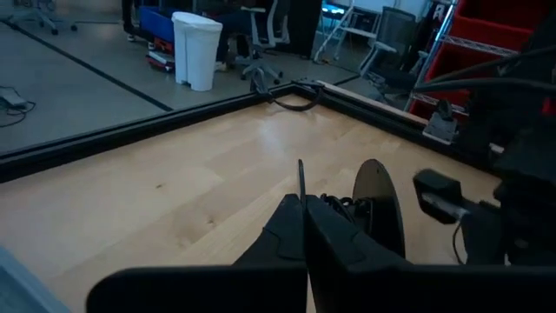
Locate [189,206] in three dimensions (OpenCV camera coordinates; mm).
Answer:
(-90, 48, 281)

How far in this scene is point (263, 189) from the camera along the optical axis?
32.9cm

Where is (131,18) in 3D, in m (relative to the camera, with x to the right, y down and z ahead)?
(-1.907, -1.800, 3.580)

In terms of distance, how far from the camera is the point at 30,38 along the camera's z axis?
10.478 feet

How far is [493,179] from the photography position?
18.48 inches

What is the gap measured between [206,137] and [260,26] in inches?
115.91

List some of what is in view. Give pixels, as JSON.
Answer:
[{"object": "puck", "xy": [380, 209]}]

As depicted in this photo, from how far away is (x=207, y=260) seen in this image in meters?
0.233

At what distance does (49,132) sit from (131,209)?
1.974 meters

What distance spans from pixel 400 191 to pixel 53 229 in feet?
1.251

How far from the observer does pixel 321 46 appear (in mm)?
4962

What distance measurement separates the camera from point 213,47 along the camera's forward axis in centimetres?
264.6

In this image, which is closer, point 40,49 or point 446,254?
point 446,254

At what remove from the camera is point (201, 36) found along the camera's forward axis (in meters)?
2.513

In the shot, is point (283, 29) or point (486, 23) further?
point (283, 29)

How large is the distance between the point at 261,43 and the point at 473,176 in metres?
2.915

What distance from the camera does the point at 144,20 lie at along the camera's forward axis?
310.4cm

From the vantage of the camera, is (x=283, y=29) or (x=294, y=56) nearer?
(x=283, y=29)
